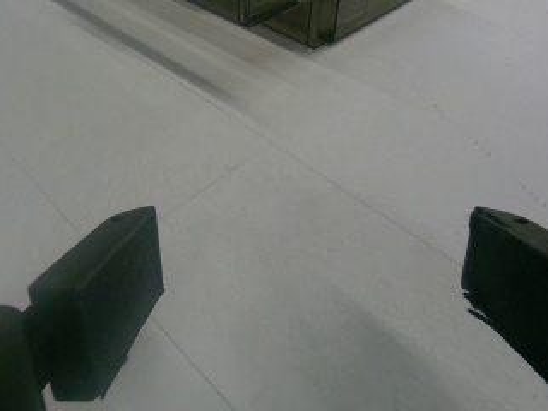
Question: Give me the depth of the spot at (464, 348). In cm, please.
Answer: Maybe 12.9 cm.

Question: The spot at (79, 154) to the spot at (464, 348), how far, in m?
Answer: My estimate is 0.184 m.

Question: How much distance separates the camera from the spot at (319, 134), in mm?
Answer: Estimated at 194 mm.

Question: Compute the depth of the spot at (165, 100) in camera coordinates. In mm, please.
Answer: Around 208 mm.

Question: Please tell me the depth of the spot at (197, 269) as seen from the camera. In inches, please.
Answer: 5.7 in.

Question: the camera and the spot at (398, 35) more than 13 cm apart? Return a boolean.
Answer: true

